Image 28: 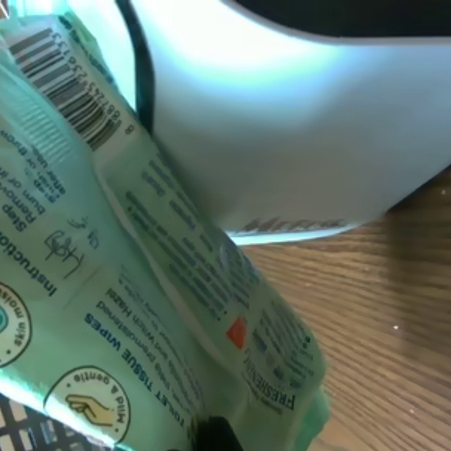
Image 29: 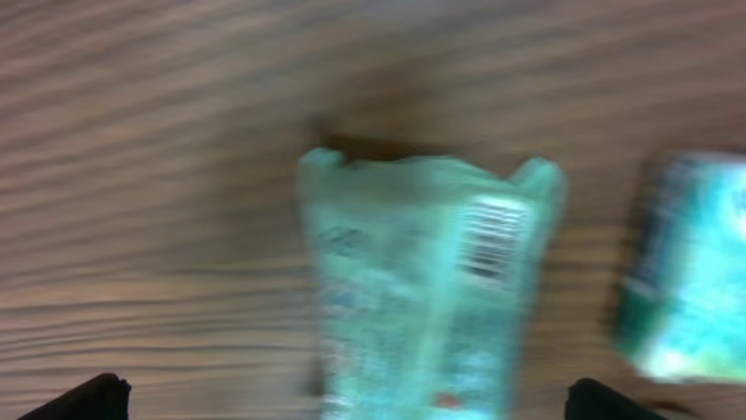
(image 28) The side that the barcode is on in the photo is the left.
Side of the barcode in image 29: right.
